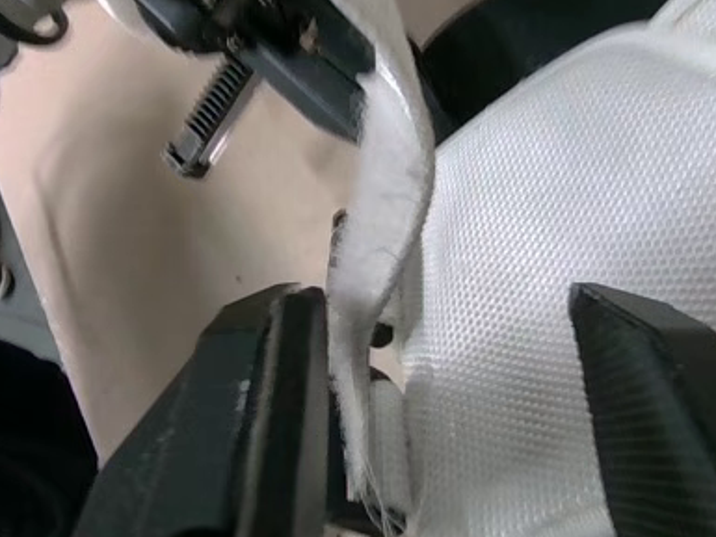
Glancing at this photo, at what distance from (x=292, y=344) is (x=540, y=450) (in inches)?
2.12

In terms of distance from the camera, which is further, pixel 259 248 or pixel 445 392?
pixel 259 248

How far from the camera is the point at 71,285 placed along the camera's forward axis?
1.070 ft

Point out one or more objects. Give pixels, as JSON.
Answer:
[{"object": "loose strap", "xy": [387, 194]}]

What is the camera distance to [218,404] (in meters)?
0.07

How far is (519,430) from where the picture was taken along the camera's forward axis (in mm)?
117

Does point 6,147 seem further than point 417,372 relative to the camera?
Yes

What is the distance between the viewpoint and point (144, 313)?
28.0 centimetres

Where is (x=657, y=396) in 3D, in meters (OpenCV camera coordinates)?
(0.031, 0.013, 0.074)

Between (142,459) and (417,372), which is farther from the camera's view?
(417,372)

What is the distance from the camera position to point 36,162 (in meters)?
0.38

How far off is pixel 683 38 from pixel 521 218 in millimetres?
48

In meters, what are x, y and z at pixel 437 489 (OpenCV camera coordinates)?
(0.013, 0.037, 0.122)

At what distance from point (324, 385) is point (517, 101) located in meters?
0.10

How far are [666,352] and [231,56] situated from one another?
0.15 meters

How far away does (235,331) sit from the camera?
0.08m

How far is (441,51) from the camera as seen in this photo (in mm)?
193

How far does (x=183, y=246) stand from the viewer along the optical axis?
0.27 metres
